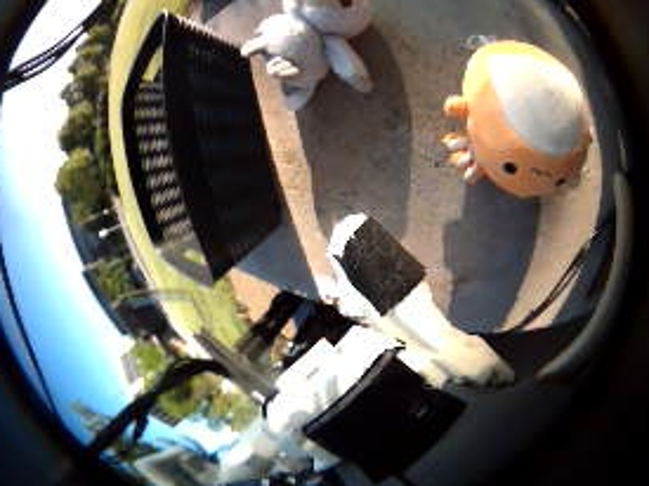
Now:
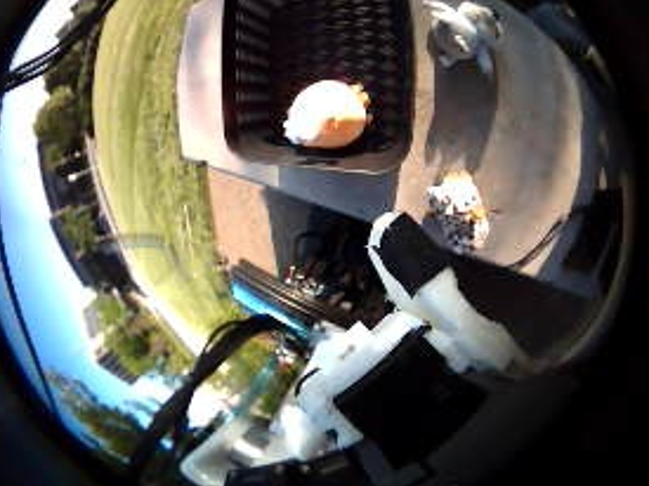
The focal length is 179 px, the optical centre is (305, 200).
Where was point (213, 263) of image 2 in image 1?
[234, 311]
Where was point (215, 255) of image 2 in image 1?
[235, 304]
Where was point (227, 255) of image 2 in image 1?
[247, 304]
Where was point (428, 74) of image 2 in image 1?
[291, 127]
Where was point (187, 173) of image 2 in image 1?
hidden
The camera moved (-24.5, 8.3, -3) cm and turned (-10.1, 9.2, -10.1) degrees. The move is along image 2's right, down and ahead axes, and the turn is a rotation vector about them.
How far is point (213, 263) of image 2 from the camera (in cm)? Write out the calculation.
Match in image 1: (234, 311)
Lens distortion: too large to triangulate
Depth ~ 200.3 cm
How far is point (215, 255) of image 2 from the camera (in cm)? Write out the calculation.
Match in image 1: (235, 304)
Lens distortion: too large to triangulate
Depth ~ 191.4 cm
